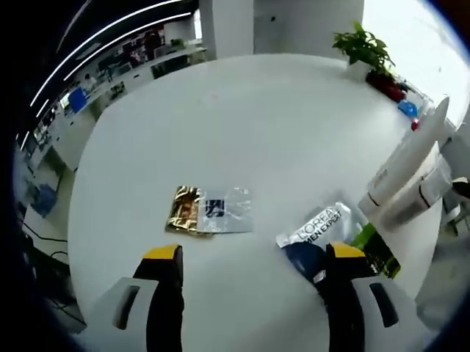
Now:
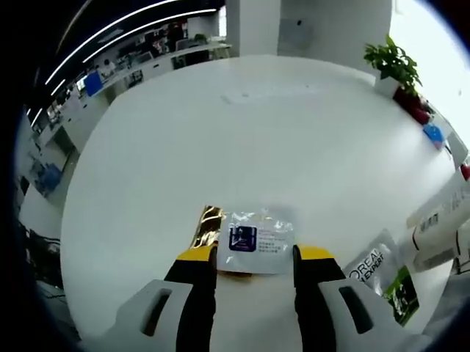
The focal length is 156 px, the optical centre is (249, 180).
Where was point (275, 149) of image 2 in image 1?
[237, 136]
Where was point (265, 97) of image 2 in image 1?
[232, 96]
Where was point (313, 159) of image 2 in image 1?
[268, 140]
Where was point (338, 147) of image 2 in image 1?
[293, 128]
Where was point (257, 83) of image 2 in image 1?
[227, 85]
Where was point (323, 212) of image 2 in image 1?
[275, 178]
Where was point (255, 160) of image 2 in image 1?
[221, 146]
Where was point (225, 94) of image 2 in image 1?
[199, 98]
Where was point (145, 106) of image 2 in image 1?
[131, 116]
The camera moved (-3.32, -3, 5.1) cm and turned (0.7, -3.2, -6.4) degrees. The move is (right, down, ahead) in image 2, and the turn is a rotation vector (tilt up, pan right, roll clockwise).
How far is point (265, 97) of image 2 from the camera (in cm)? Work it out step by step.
In image 1: (232, 96)
Lens distortion: too large to triangulate
Depth by eye ≈ 30.6 cm
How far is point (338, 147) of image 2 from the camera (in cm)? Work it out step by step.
In image 1: (293, 128)
Lens distortion: too large to triangulate
Depth by eye ≈ 21.4 cm
